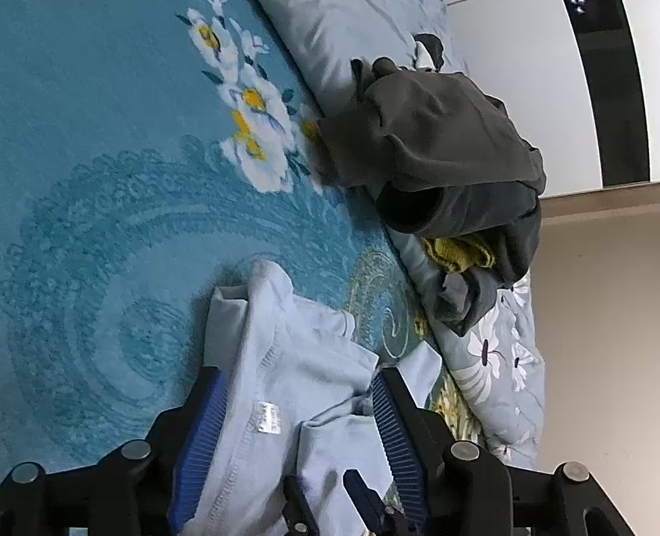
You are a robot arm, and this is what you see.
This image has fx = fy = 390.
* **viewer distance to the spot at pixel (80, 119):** 161 millimeters.
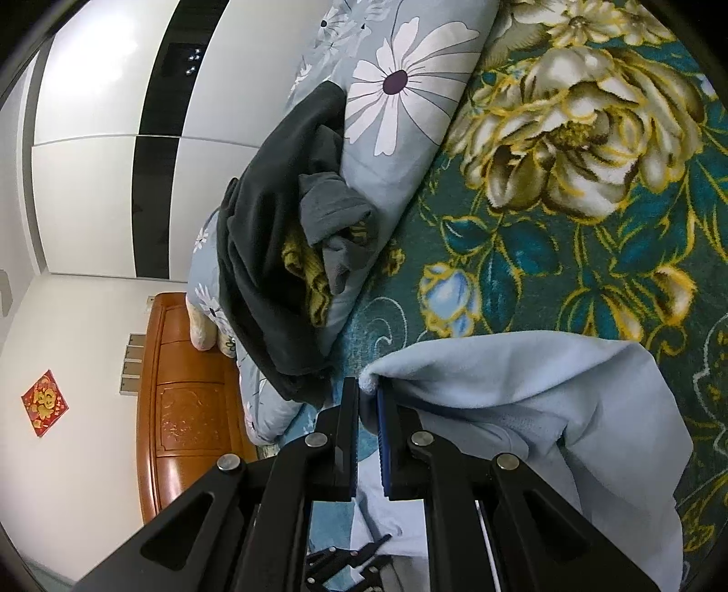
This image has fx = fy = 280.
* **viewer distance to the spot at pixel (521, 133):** 160 millimeters.
